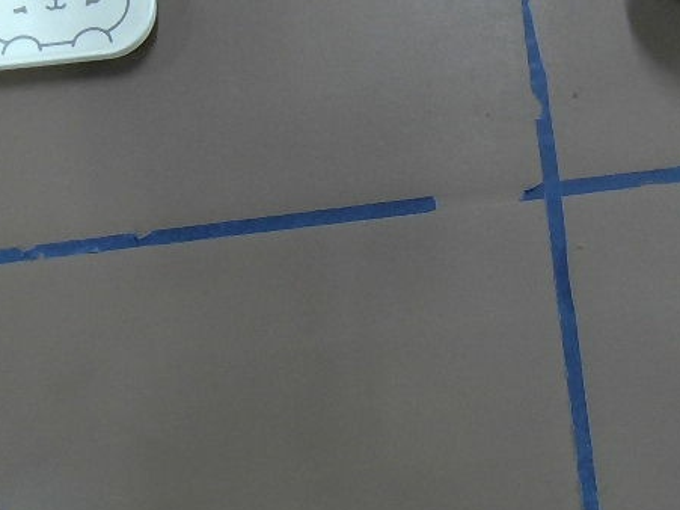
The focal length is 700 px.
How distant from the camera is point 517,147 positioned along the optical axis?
0.44m

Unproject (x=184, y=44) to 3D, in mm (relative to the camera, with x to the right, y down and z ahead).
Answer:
(-103, -139, 470)

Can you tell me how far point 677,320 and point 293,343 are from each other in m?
0.23

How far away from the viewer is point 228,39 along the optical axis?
467 millimetres

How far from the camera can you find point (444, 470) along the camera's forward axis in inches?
16.39

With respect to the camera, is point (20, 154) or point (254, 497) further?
point (20, 154)

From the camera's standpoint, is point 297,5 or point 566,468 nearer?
point 566,468

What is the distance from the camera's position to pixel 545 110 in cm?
43.7

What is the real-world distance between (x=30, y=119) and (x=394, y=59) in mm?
246

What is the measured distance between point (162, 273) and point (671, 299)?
1.039 ft

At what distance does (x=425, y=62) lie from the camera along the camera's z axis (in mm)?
450

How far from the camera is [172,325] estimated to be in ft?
1.47

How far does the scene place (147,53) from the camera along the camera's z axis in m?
0.47

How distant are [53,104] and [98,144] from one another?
43 mm

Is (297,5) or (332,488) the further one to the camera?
(297,5)

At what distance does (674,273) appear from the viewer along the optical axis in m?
0.41

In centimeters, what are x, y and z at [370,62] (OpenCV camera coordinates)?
(1.9, -12.3, 45.4)

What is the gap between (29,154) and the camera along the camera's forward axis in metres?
0.47

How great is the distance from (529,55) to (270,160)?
177 millimetres

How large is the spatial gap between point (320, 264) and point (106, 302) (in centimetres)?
14.2

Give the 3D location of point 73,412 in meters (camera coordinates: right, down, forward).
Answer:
(-0.172, 0.102, 0.448)
